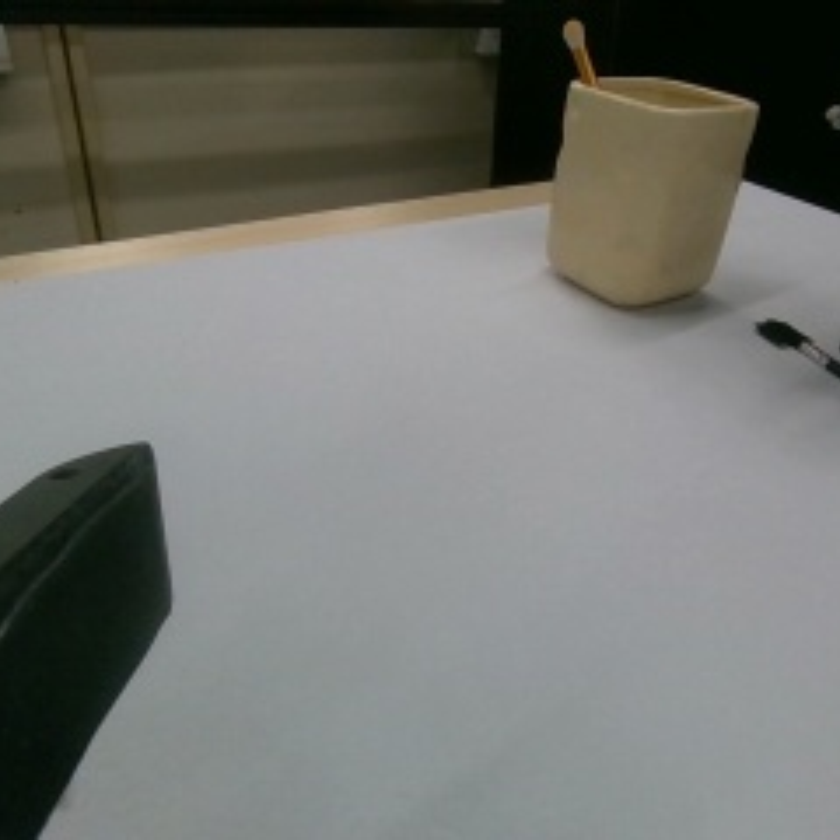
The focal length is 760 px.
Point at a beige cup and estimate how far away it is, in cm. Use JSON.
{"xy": [656, 131], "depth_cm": 37.6}
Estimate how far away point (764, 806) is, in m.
0.189
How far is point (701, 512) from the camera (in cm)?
28.6
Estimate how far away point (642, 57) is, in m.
1.351
